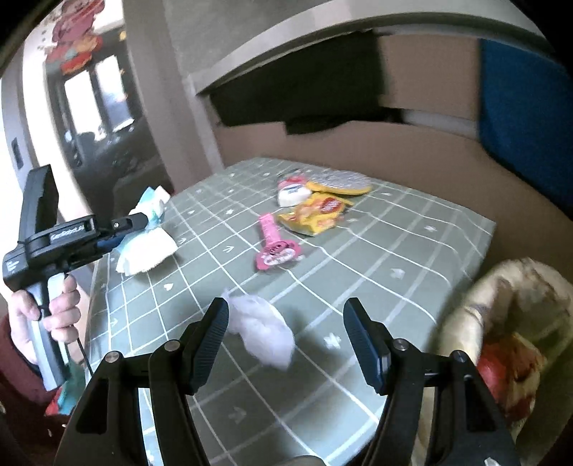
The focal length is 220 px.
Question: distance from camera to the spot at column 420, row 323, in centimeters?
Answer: Its depth is about 15.8cm.

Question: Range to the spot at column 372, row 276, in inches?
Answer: Roughly 8.3in.

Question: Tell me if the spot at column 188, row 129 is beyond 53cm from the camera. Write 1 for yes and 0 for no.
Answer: 1

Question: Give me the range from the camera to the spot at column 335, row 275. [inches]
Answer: Looks like 8.8in.

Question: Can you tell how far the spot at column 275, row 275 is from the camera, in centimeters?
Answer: Somewhere near 24.1cm.

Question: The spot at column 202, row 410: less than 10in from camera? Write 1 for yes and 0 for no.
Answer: 1

